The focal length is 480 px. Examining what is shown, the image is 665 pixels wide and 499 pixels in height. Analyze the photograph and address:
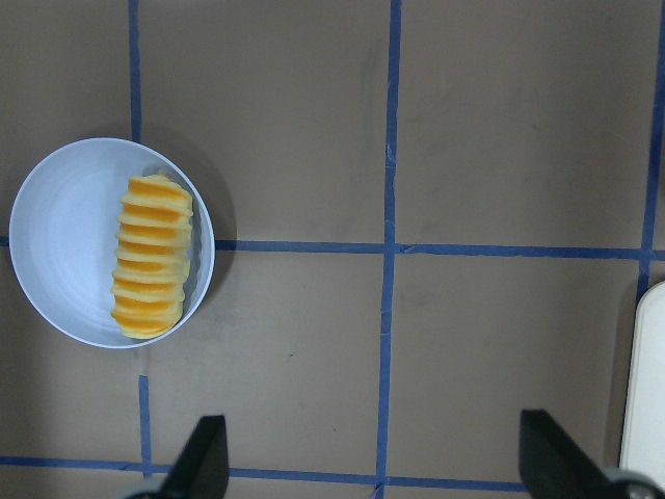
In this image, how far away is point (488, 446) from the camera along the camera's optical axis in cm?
48.6

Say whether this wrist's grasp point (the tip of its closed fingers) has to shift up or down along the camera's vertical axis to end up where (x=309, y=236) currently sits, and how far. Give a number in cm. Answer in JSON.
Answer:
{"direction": "up", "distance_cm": 7.0}

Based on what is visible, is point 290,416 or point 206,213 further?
point 290,416

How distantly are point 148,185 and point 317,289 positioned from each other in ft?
0.603

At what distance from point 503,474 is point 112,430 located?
16.09 inches

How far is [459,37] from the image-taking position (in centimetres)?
43.4

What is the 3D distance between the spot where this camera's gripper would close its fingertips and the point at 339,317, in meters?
0.318

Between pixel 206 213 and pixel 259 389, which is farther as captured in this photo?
pixel 259 389

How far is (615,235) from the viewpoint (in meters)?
0.449

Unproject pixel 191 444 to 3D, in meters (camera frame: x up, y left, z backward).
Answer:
(-0.051, 0.038, -0.127)

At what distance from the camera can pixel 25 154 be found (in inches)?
18.77

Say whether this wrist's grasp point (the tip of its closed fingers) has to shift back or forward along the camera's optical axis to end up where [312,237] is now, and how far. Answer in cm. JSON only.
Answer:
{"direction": "forward", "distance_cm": 30.8}

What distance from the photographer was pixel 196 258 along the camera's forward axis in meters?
0.473

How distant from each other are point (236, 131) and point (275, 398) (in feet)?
0.882

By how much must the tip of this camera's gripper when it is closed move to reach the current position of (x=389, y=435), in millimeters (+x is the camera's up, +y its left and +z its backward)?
(-131, -44, -331)

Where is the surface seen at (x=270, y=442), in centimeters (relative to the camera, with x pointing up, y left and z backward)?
(-20.0, 6.6, -50.1)

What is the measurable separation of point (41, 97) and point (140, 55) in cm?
10.9

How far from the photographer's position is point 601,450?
0.479 meters

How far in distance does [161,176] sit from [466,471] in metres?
0.418

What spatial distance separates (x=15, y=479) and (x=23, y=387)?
0.110 metres

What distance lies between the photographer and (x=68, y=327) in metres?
0.474

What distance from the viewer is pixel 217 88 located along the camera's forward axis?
0.454 m

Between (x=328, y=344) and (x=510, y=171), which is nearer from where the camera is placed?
(x=510, y=171)

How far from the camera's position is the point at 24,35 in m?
0.459

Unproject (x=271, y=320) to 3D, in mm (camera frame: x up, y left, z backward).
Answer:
(-71, 63, -483)
